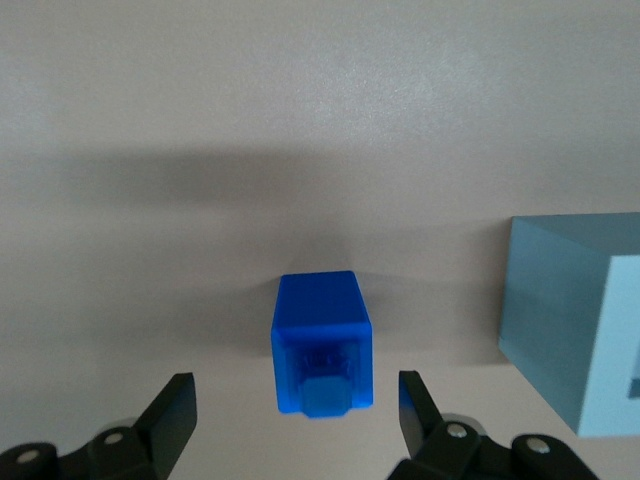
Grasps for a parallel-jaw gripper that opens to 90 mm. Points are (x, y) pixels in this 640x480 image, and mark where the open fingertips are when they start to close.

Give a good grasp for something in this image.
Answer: [[253, 354], [389, 347]]

